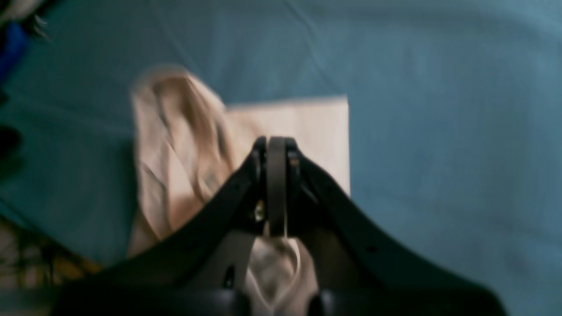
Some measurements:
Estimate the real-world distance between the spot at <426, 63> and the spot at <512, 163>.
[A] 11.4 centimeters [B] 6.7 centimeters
[A]
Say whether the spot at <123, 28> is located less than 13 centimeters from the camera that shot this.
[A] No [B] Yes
[A]
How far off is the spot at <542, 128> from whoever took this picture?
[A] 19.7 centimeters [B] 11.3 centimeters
[A]
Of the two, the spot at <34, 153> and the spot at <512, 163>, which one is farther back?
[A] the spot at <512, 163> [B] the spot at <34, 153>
[B]
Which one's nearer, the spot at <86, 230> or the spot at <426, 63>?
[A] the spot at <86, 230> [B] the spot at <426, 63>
[B]
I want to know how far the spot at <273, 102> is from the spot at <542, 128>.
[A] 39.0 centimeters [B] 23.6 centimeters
[B]
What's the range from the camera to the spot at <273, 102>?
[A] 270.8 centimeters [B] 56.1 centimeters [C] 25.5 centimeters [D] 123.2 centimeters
[C]
